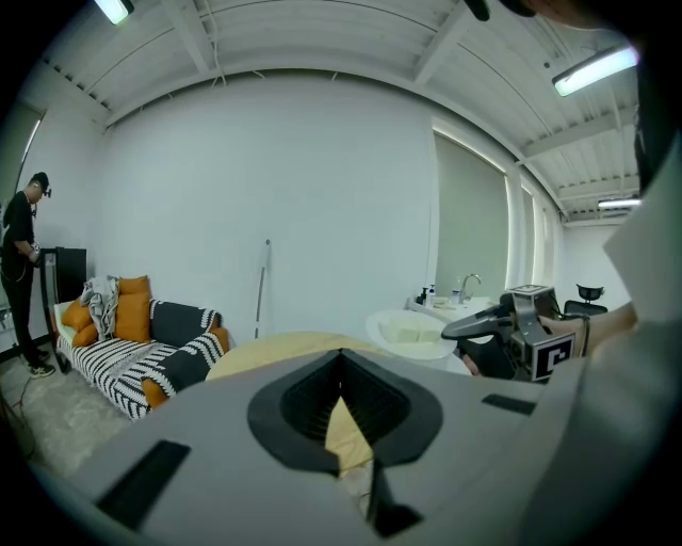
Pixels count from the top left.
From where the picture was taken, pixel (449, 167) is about 119cm away.
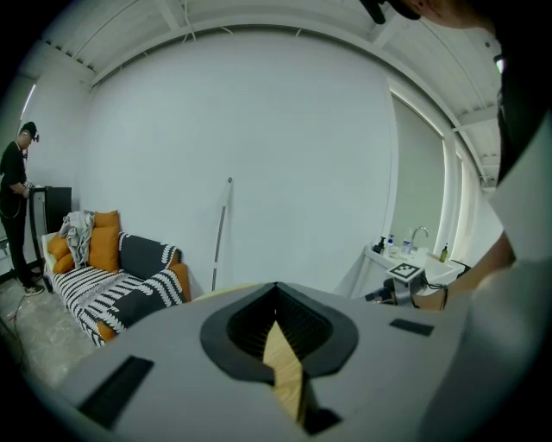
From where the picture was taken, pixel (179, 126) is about 66cm away.
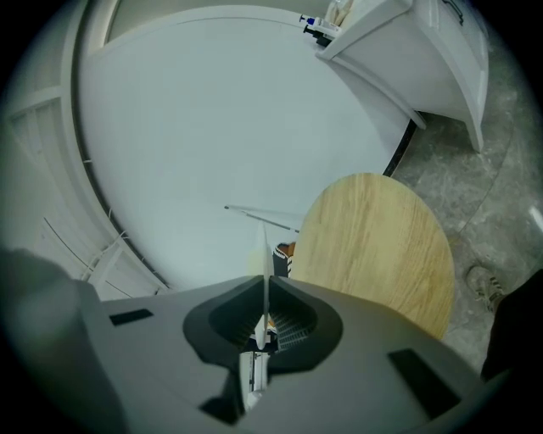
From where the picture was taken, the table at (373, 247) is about 20cm away.
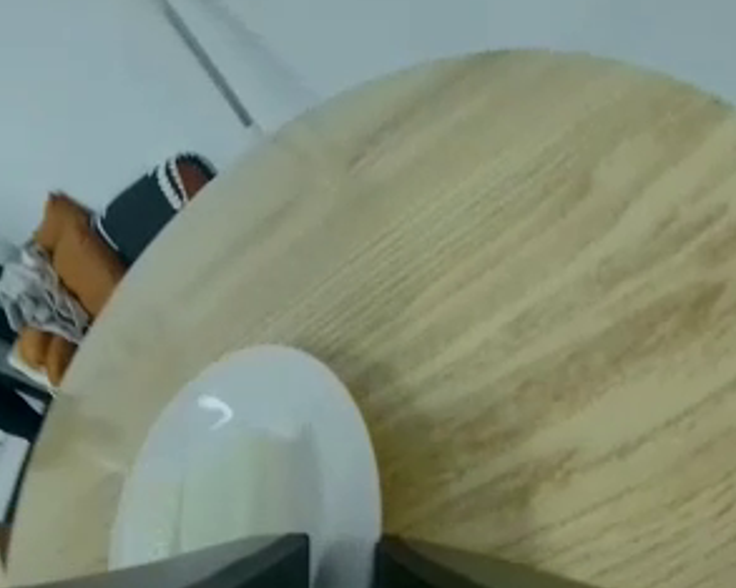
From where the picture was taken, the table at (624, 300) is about 10cm away.
